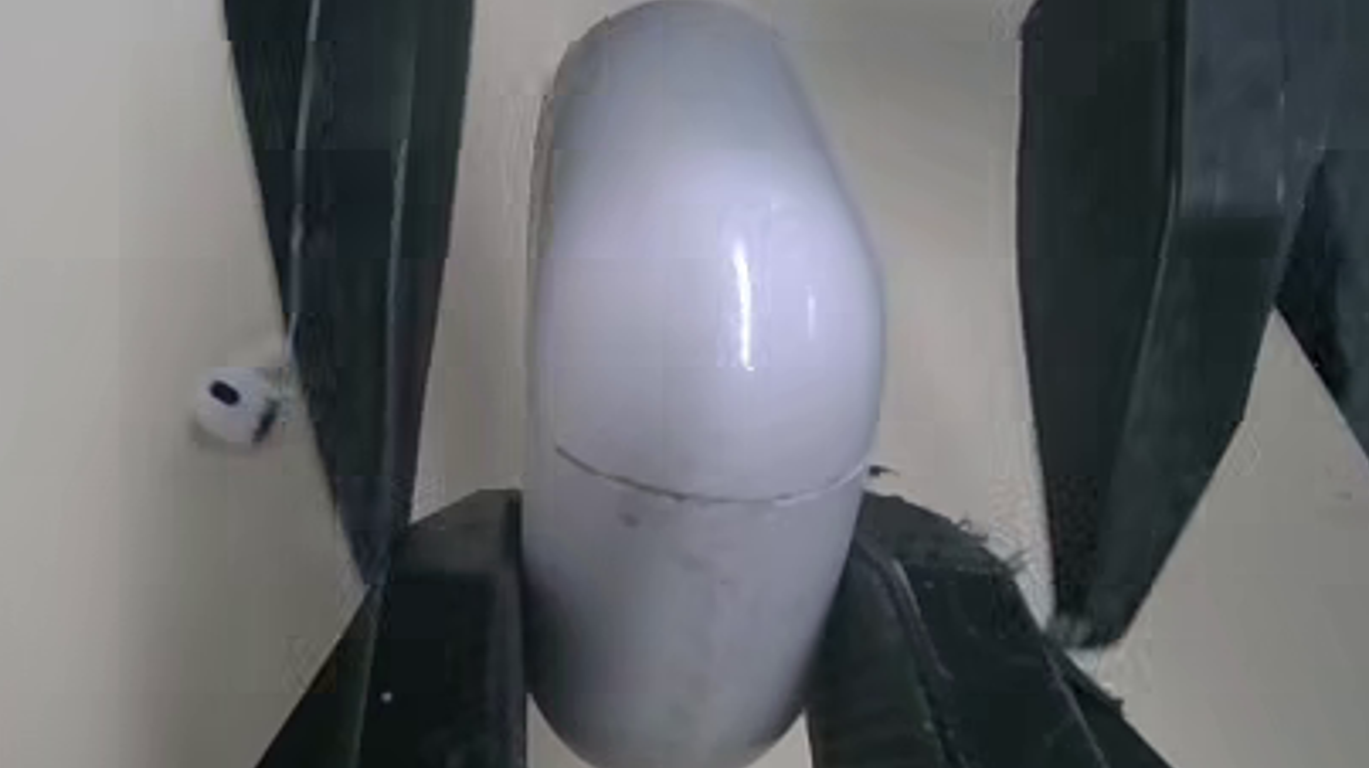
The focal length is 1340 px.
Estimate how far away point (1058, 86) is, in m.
0.103
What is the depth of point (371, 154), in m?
0.092
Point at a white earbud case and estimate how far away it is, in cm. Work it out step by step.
Location: (704, 351)
Edges: (527, 388), (877, 397)
Apparent size = sqrt((877 - 527)**2 + (397 - 388)**2) = 350 px
Real size ~ 2.0 cm
Distance from the camera = focal length * real size / apparent size = 1340 * 2.0 / 350 = 7.7 cm
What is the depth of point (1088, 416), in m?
0.089
